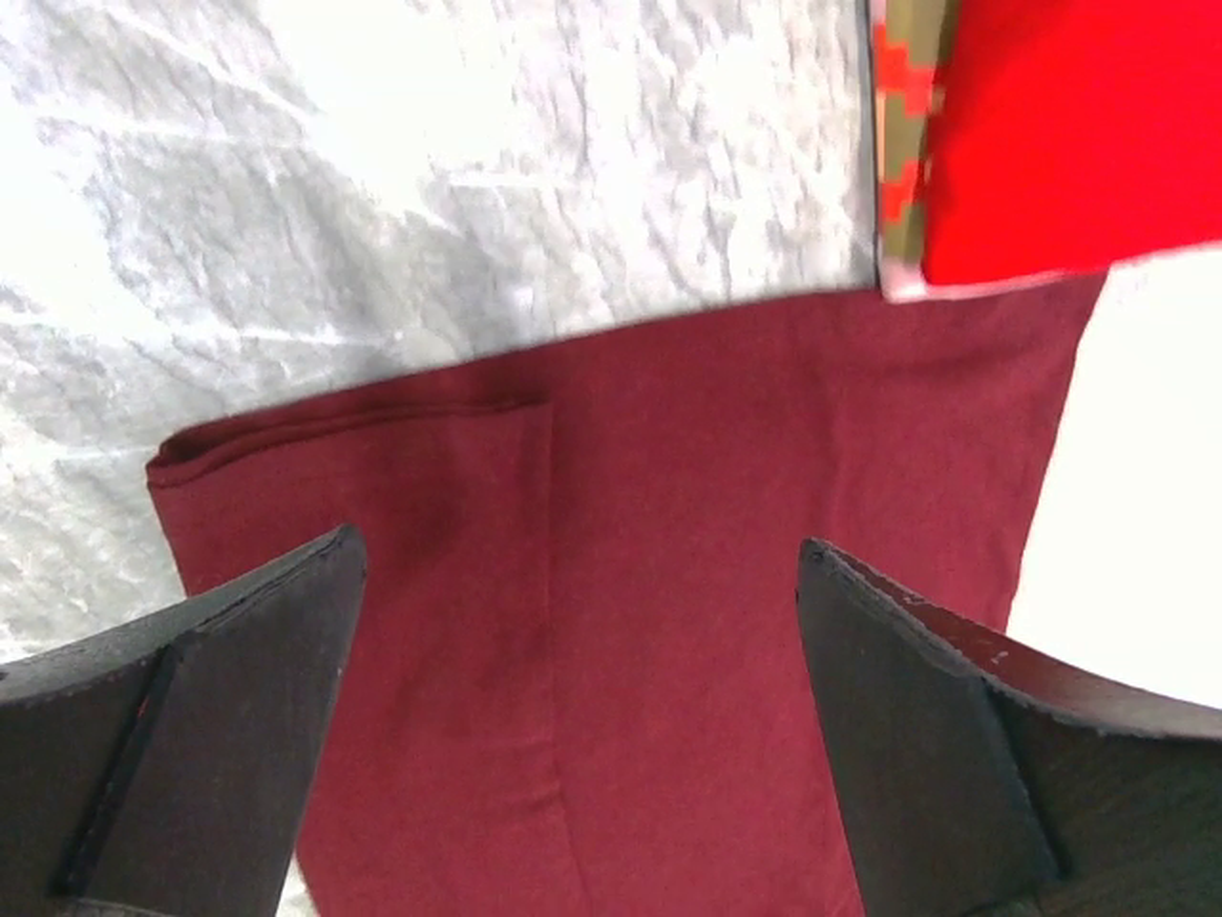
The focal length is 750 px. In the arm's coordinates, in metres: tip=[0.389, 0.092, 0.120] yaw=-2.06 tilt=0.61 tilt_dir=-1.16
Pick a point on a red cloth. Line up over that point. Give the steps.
Red cloth: pixel (575, 730)
Going straight down, the gripper lands at: (459, 391)
Offset right in the picture ≈ 0.039 m
Offset up in the picture ≈ -0.157 m
Picture right, in the arm's axes = (cos(yaw), sin(yaw)) = (cos(-2.06), sin(-2.06)) = (-0.470, -0.883)
Picture up, in the arm's axes = (-sin(yaw), cos(yaw)) = (0.883, -0.470)
Move = offset right * picture right + offset up * picture up = 0.039 * (-0.470, -0.883) + (-0.157) * (0.883, -0.470) = (-0.157, 0.039) m
New position = tip + move = (0.389, 0.092) + (-0.157, 0.039) = (0.232, 0.131) m
Length of the move = sqrt((-0.157)^2 + 0.039^2) = 0.162 m
Lined up before moving (within 0.02 m)? 0.162 >= 0.02, so no
